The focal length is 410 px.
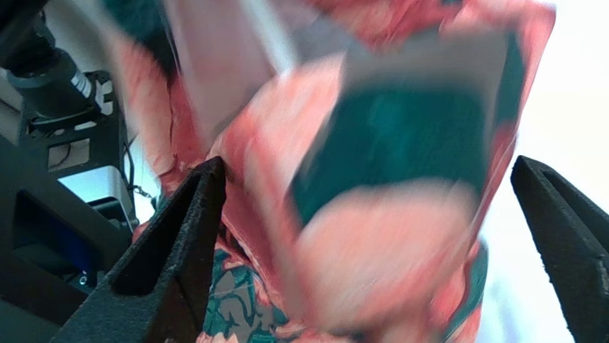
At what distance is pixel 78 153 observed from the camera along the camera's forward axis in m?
0.62

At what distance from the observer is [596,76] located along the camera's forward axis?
0.36 meters

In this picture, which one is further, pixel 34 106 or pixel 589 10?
pixel 34 106

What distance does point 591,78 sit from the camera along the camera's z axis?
0.36 m

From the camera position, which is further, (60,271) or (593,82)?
(60,271)

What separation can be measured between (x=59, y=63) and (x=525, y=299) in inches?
25.71

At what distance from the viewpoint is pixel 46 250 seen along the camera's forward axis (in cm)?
44.0

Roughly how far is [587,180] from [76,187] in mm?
608

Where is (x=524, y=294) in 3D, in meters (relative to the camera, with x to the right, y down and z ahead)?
(0.176, 0.099, 0.304)

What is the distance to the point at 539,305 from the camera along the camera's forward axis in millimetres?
296

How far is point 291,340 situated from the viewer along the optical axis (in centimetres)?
35.5

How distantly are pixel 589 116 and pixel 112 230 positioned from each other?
1.784ft

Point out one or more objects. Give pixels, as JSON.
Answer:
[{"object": "flowered shirt", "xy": [377, 163]}]

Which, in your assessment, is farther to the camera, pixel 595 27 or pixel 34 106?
pixel 34 106

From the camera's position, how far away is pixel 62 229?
428mm

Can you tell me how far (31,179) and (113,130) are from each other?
262mm

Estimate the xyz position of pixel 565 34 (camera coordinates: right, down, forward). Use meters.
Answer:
(0.273, -0.144, 0.399)

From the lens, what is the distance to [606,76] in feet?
1.18
